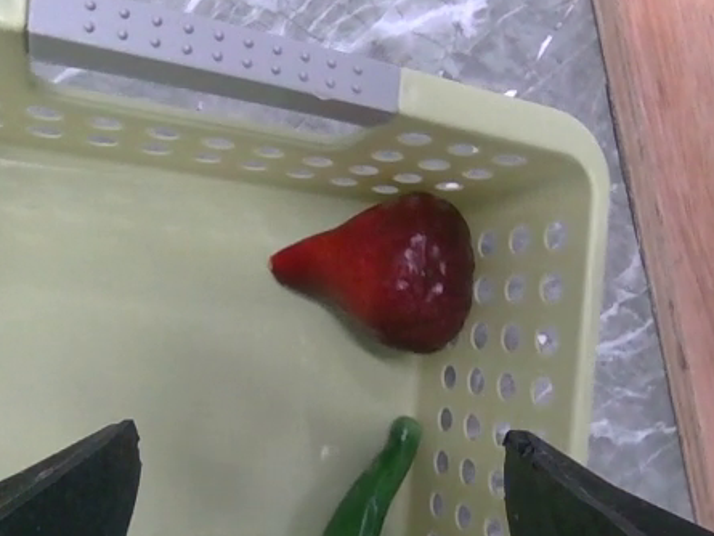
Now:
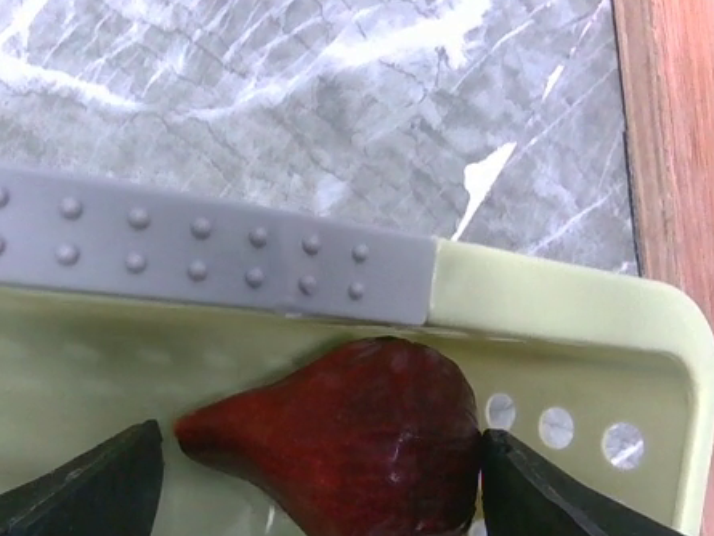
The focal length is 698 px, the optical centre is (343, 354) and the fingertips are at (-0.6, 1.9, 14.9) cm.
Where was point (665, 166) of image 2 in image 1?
[636, 105]
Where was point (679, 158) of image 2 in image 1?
[648, 99]
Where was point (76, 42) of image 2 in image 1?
[221, 18]
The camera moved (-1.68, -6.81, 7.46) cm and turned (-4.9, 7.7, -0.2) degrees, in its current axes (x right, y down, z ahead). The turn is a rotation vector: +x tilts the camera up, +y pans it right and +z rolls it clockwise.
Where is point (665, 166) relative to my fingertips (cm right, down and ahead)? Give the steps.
Match in image 1: (636, 105)
Lens distortion: small
With the camera's turn undone = (636, 105) rotated by (4.9, -7.7, 0.2) degrees = (540, 50)
Parallax in x = 540 − 665 = -125 px
Pixels from centre = 540 − 343 = 197 px
Depth = (focal length × move right − pixels from centre × move ahead) ÷ parallax = (698 × (-1.68) − 197 × 7.46) ÷ (-125) = (-1172.64 − 1469.62) ÷ (-125) = -2642.26 ÷ (-125) = 21.1 cm
Right of the camera = (x − centre x) × depth ÷ focal length = (665 − 343) × 21.1 ÷ 698 = 9.7 cm
Down from the camera = (y − centre y) × depth ÷ focal length = (166 − 354) × 21.1 ÷ 698 = -5.7 cm
From the fingertips = (right, down, depth) − fingertips = (9.7, -5.7, 21.1) − (-0.6, 1.9, 14.9) = (10.3, -7.6, 6.2) cm
Between the fingers? no
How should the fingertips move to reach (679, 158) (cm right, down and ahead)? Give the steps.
Match in image 1: (648, 99)
Lens distortion: small
With the camera's turn undone = (648, 99) rotated by (4.9, -7.7, 0.2) degrees = (551, 44)
Parallax in x = 551 − 679 = -128 px
Pixels from centre = 551 − 343 = 208 px
Depth = (focal length × move right − pixels from centre × move ahead) ÷ parallax = (698 × (-1.68) − 208 × 7.46) ÷ (-128) = (-1172.64 − 1551.68) ÷ (-128) = -2724.32 ÷ (-128) = 21.3 cm
Right of the camera = (x − centre x) × depth ÷ focal length = (679 − 343) × 21.3 ÷ 698 = 10.3 cm
Down from the camera = (y − centre y) × depth ÷ focal length = (158 − 354) × 21.3 ÷ 698 = -6.0 cm
From the fingertips = (right, down, depth) − fingertips = (10.3, -6.0, 21.3) − (-0.6, 1.9, 14.9) = (10.9, -7.9, 6.4) cm
Between the fingers? no
